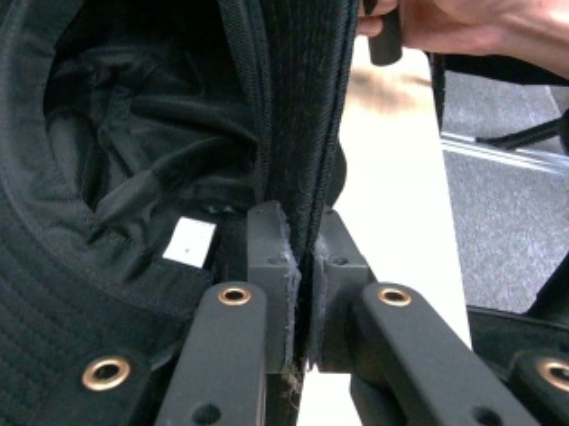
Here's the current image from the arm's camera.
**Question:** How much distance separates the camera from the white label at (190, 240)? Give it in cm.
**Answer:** 21.4

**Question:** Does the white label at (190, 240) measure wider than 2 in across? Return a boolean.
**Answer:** False

